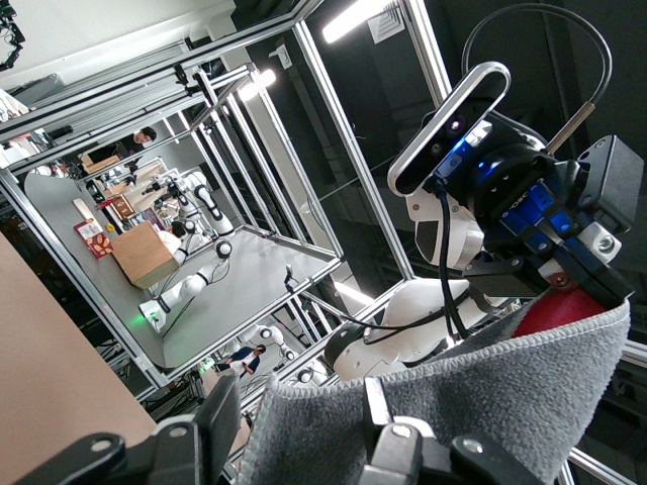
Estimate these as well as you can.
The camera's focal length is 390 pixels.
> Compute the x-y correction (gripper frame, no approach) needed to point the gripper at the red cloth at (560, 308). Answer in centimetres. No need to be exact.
In gripper coordinates, pointing the fingers straight at the red cloth at (560, 308) calls for a shift of 13 centimetres to the right and 3 centimetres up.
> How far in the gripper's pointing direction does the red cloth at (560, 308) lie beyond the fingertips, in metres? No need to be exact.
0.04 metres or so.
